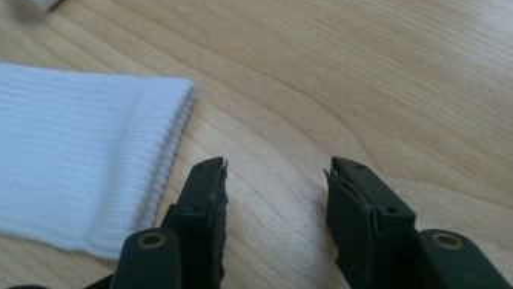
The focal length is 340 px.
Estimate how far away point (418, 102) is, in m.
0.130
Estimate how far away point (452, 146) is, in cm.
12.1
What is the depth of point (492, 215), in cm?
11.1
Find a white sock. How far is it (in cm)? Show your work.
Location: (51, 142)
Endpoints: (2, 232), (51, 70)
Size in pixels = √((51 - 2)² + (232 - 70)²) = 169 px
Physical size ≈ 6.9 cm
Distance from the camera = focal length · physical size / size in pixels = 340 · 6.9 / 169 = 13.9 cm
